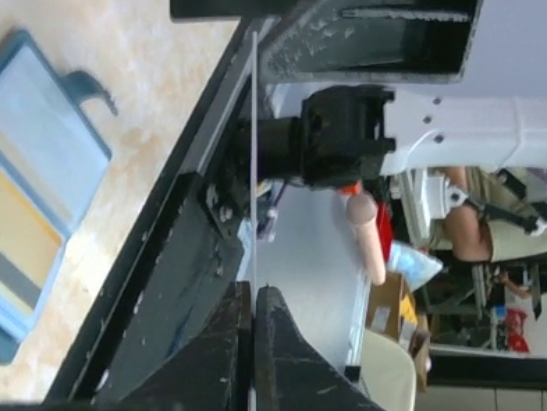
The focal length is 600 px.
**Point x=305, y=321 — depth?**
Point x=305, y=321 sits 30.7in from the camera.

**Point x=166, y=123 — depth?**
Point x=166, y=123 sits 19.2in from the camera.

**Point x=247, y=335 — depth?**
Point x=247, y=335 sits 4.3in from the camera.

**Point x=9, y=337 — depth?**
Point x=9, y=337 sits 12.2in from the camera.

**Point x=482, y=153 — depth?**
Point x=482, y=153 sits 20.7in from the camera.

